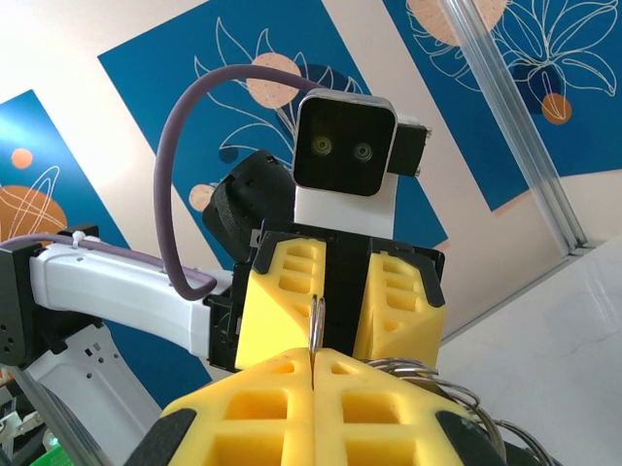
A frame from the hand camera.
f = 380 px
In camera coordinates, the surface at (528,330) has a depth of 581 mm.
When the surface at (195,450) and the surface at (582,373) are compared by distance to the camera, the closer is the surface at (195,450).
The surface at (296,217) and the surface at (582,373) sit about 461 mm from each other.
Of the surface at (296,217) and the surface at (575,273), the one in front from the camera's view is the surface at (296,217).
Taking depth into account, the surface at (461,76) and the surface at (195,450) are 842 mm apart.
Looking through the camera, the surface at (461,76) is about 754 mm away.
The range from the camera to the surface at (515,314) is 640 mm.
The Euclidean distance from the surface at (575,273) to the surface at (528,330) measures 167 mm.
